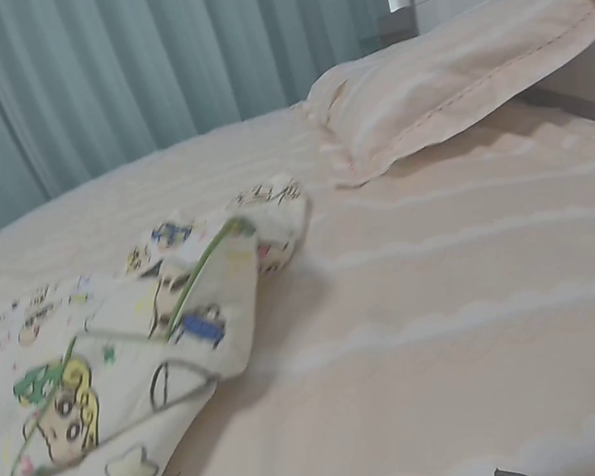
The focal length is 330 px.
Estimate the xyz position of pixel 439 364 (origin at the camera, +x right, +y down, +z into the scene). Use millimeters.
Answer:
(61, 52, 126)

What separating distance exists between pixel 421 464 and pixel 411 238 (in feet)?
0.52

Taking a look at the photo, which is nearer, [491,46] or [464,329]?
[464,329]

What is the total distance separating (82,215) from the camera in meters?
0.64

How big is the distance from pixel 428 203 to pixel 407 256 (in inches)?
3.03

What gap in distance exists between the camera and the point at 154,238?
0.29m

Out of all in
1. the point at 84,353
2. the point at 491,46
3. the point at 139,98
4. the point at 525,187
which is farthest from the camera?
the point at 139,98

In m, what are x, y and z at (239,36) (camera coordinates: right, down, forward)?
(-0.239, -0.818, 1.281)

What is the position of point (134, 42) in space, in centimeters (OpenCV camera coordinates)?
(-67.0, -82.9, 125.2)

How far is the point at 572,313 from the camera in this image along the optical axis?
0.411ft

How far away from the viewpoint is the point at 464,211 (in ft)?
0.78

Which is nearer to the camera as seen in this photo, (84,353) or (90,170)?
(84,353)

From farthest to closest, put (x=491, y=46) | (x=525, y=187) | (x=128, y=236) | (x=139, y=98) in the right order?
(x=139, y=98) → (x=128, y=236) → (x=491, y=46) → (x=525, y=187)

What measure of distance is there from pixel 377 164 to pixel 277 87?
3.938 ft

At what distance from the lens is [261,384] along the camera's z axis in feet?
0.47

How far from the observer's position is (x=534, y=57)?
309 mm

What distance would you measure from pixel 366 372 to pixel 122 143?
1.63 m

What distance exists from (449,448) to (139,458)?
0.383 ft

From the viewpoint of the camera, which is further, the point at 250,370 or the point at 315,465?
the point at 250,370

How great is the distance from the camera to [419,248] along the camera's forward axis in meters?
0.21

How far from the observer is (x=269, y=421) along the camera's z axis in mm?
121

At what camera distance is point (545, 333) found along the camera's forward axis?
12.2 centimetres

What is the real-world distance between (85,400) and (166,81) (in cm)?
149.4
